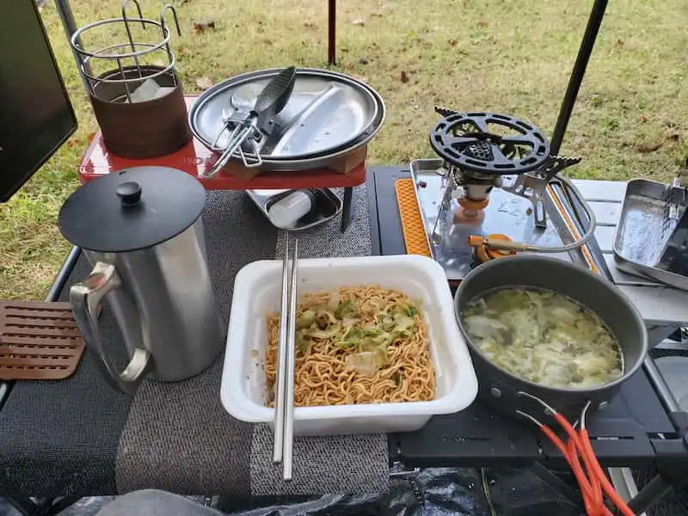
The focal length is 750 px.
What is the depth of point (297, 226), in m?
0.81
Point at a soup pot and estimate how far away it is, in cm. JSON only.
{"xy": [576, 291], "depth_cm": 67.8}
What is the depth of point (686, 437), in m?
0.63
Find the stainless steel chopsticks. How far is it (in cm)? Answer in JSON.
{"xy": [286, 364], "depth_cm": 58.9}
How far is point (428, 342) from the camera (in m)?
0.65
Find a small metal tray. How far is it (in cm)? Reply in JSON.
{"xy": [494, 221], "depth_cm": 82.1}
